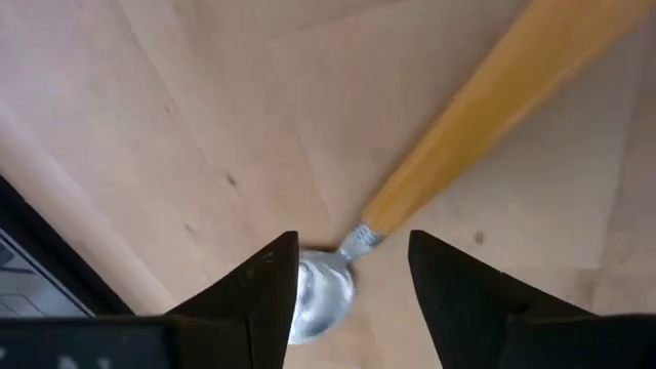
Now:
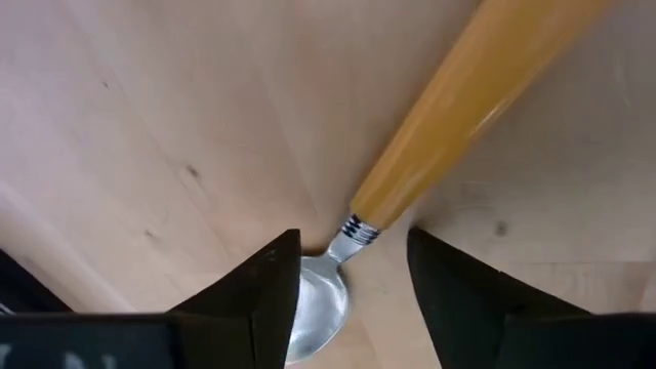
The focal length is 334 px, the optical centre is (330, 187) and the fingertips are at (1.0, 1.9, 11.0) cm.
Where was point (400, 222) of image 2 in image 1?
[403, 229]
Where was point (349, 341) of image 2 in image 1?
[352, 328]
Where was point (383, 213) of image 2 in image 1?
[389, 220]
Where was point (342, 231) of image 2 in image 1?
[352, 233]
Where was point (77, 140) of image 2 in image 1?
[138, 152]
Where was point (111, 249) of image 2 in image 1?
[154, 240]
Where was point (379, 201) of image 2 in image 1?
[385, 210]
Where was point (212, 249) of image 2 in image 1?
[241, 242]
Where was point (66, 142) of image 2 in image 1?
[128, 153]
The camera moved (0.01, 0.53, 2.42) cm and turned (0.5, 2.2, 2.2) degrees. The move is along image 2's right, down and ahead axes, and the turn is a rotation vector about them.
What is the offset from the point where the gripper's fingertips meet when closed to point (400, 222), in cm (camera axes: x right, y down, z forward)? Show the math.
Match in image 1: (403, 229)
Lens distortion: small
With the camera's turn undone = (403, 229) rotated by (-0.5, -2.2, -2.2) degrees = (391, 229)
Disparity in x = 391 - 400 = -9 px, too small to triangulate
Depth by eye: about 10.1 cm
Right of the camera = (x - centre x) * depth / focal length = (400 - 330) * 10.1 / 334 = 2.1 cm
Down from the camera = (y - centre y) * depth / focal length = (222 - 187) * 10.1 / 334 = 1.1 cm
Offset = (right, down, depth) - fingertips = (2.1, 1.1, 10.1) - (1.0, 1.9, 11.0) = (1.1, -0.8, -0.9) cm
Between the fingers? maybe
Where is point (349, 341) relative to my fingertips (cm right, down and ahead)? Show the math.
Match in image 1: (352, 328)
Lens distortion: small
With the camera's turn undone = (352, 328) rotated by (-0.5, -2.2, -2.2) degrees = (345, 330)
Disparity in y = 330 - 341 = -11 px
Pixels from centre = 330 - 187 = 143 px
Depth = (focal length * move down - pixels from centre * move ahead) / disparity = (334 * 0.53 - 143 * 2.42) / (-11) = (177.02 - 346.06) / (-11) = -169.04 / (-11) = 15.4 cm
Right of the camera = (x - centre x) * depth / focal length = (349 - 330) * 15.4 / 334 = 0.9 cm
Down from the camera = (y - centre y) * depth / focal length = (341 - 187) * 15.4 / 334 = 7.1 cm
Offset = (right, down, depth) - fingertips = (0.9, 7.1, 15.4) - (1.0, 1.9, 11.0) = (-0.1, 5.2, 4.4) cm
Between the fingers? no
